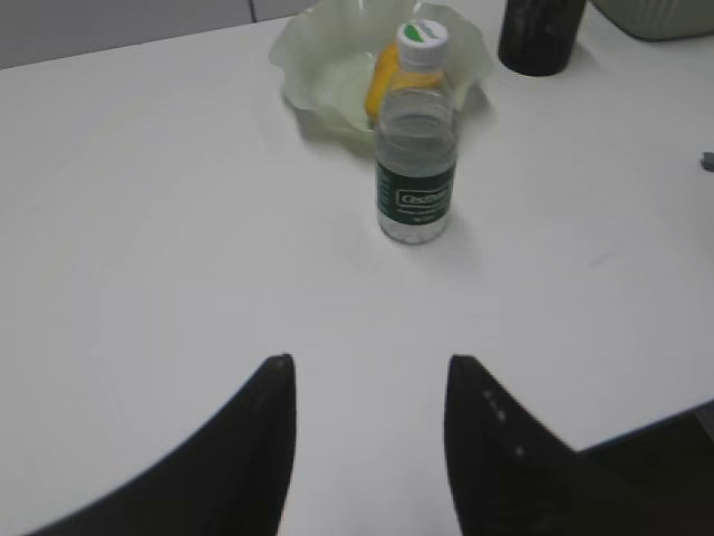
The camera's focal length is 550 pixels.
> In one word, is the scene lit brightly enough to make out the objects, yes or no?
Yes
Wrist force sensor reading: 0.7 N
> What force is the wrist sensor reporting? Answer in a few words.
0.7 N
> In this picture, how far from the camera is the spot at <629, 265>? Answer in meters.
0.431
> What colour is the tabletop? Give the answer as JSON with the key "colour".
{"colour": "white"}
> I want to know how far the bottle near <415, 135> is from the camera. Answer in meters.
0.365
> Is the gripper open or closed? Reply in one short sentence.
The gripper is open.
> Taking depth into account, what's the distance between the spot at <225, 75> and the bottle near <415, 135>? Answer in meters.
0.314
